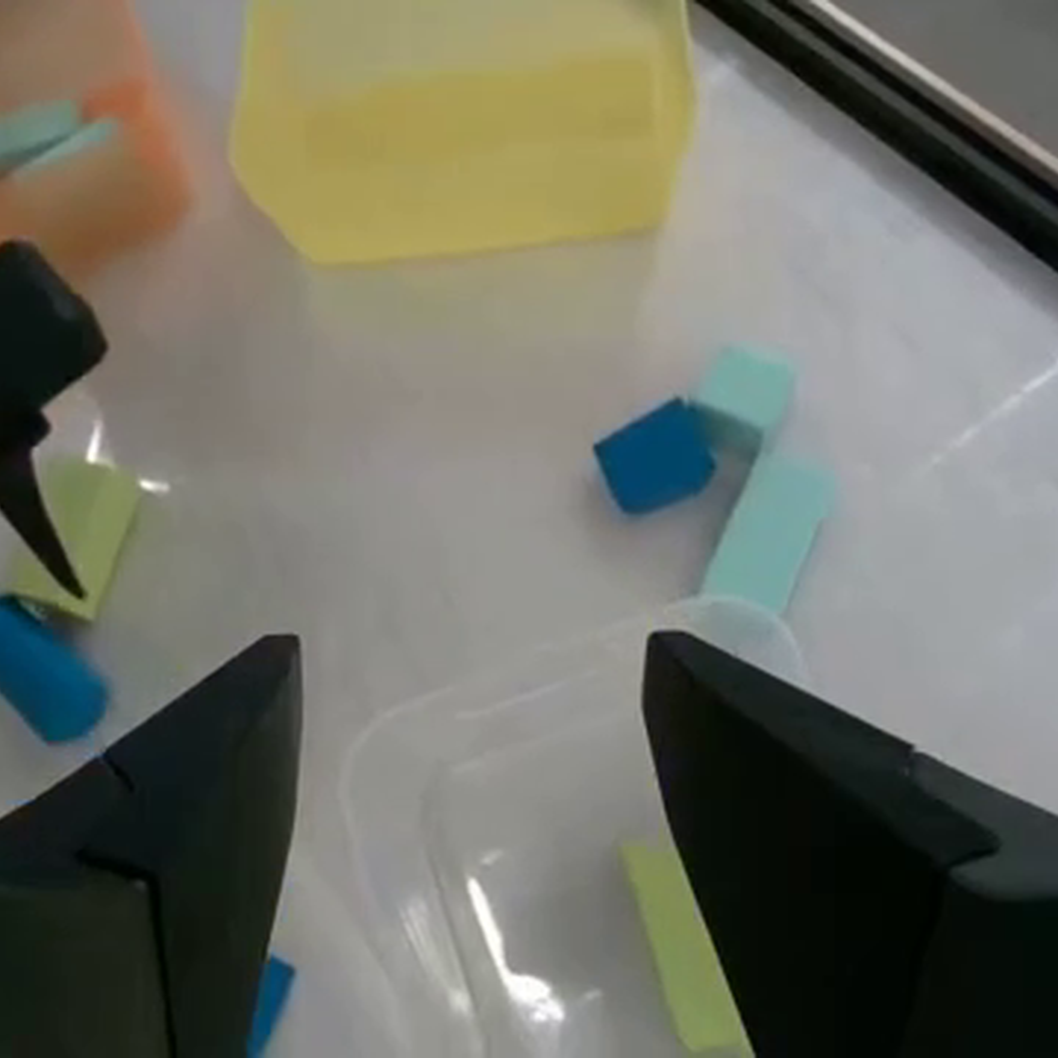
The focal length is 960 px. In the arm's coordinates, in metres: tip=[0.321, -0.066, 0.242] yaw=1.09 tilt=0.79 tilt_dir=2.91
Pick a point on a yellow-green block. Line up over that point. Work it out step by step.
Yellow-green block: at (700, 1003)
Going straight down, the gripper lands at: (610, 850)
Gap right in the image ≈ 0.024 m
Gap up in the image ≈ -0.046 m
Image right, in the arm's axes = (cos(yaw), sin(yaw)) = (cos(1.09), sin(1.09)) = (0.462, 0.887)
Image up, in the arm's axes = (-sin(yaw), cos(yaw)) = (-0.887, 0.462)
Move = gap right × image right + gap up × image up = 0.024 × (0.462, 0.887) + (-0.046) × (-0.887, 0.462) = (0.052, 0.000) m
Goal = tip + move = (0.321, -0.066) + (0.052, 0.000) = (0.373, -0.066) m
Length of the move = √(0.052² + 0.000²) = 0.052 m
Lined up before the move (within 0.02 m)? 0.052 ≥ 0.02, so no
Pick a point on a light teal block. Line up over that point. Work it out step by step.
Light teal block: at (786, 498)
Going straight down, the gripper lands at: (610, 850)
Gap right in the image ≈ 0.073 m
Gap up in the image ≈ 0.120 m
Image right, in the arm's axes = (cos(yaw), sin(yaw)) = (cos(1.09), sin(1.09)) = (0.462, 0.887)
Image up, in the arm's axes = (-sin(yaw), cos(yaw)) = (-0.887, 0.462)
Move = gap right × image right + gap up × image up = 0.073 × (0.462, 0.887) + 0.120 × (-0.887, 0.462) = (-0.073, 0.120) m
Goal = tip + move = (0.321, -0.066) + (-0.073, 0.120) = (0.248, 0.054) m
Length of the move = √((-0.073)² + 0.120²) = 0.140 m
Lined up before the move (within 0.02 m)? 0.140 ≥ 0.02, so no
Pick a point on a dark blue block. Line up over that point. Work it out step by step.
Dark blue block: at (656, 459)
Going straight down, the gripper lands at: (610, 850)
Gap right in the image ≈ 0.028 m
Gap up in the image ≈ 0.136 m
Image right, in the arm's axes = (cos(yaw), sin(yaw)) = (cos(1.09), sin(1.09)) = (0.462, 0.887)
Image up, in the arm's axes = (-sin(yaw), cos(yaw)) = (-0.887, 0.462)
Move = gap right × image right + gap up × image up = 0.028 × (0.462, 0.887) + 0.136 × (-0.887, 0.462) = (-0.108, 0.088) m
Goal = tip + move = (0.321, -0.066) + (-0.108, 0.088) = (0.213, 0.022) m
Length of the move = √((-0.108)² + 0.088²) = 0.139 m
Lined up before the move (within 0.02 m)? 0.139 ≥ 0.02, so no
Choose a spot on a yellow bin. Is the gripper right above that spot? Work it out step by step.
Yellow bin: at (501, 92)
Going straight down, the gripper lands at: (610, 850)
Gap right in the image ≈ -0.025 m
Gap up in the image ≈ 0.344 m
Image right, in the arm's axes = (cos(yaw), sin(yaw)) = (cos(1.09), sin(1.09)) = (0.462, 0.887)
Image up, in the arm's axes = (-sin(yaw), cos(yaw)) = (-0.887, 0.462)
Move = gap right × image right + gap up × image up = -0.025 × (0.462, 0.887) + 0.344 × (-0.887, 0.462) = (-0.317, 0.137) m
Goal = tip + move = (0.321, -0.066) + (-0.317, 0.137) = (0.004, 0.071) m
Length of the move = √((-0.317)² + 0.137²) = 0.345 m
Lined up (within 0.02 m)? 0.345 ≥ 0.02, so no
